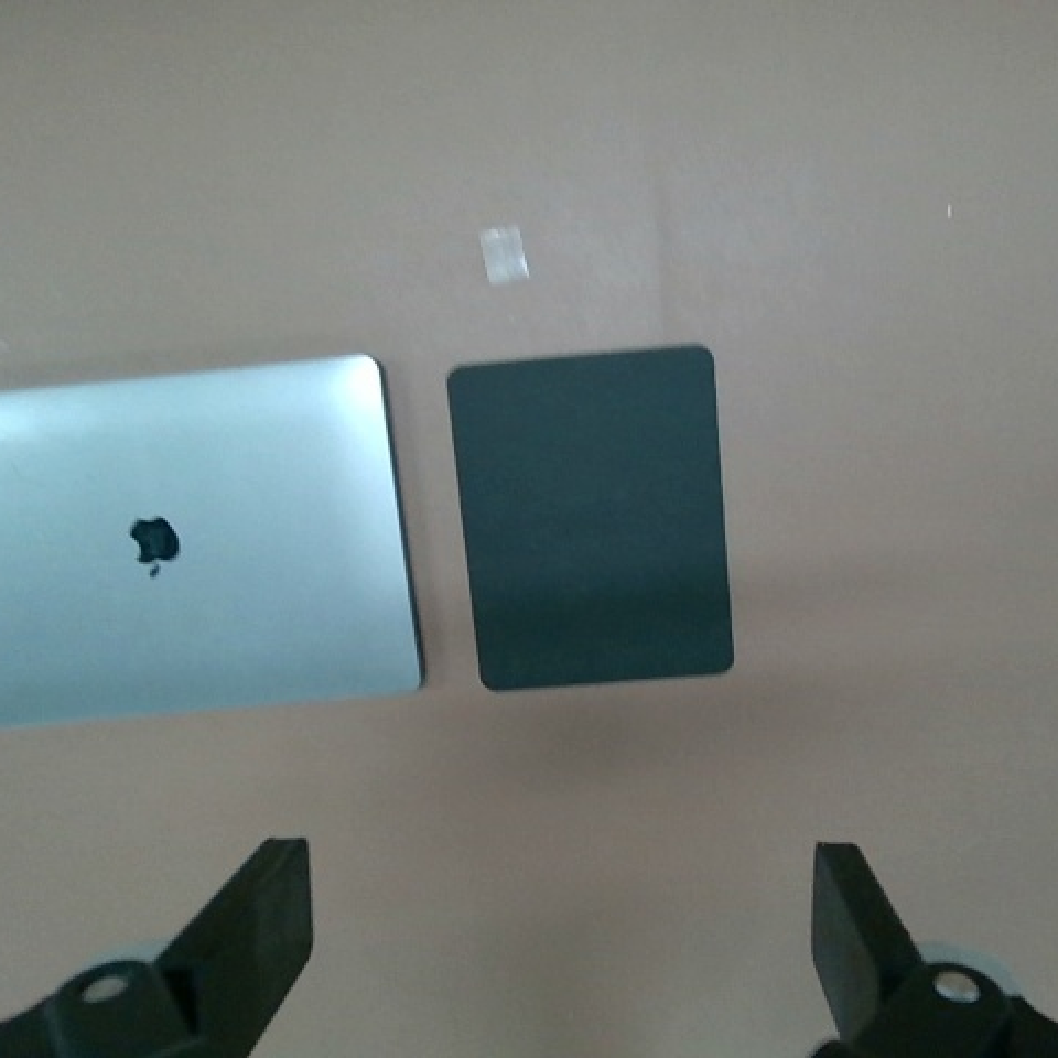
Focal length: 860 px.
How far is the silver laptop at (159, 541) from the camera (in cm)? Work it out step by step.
True span: about 21.0 cm
Edge pixels: (143, 381), (177, 710)
Apparent span = sqrt((177 - 143)^2 + (710 - 381)^2) = 331 px
Distance = focal length * true span / apparent span = 860 * 21.0 / 331 = 54.6 cm
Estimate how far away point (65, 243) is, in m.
0.51
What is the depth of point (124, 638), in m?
0.55
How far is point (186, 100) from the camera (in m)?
0.50
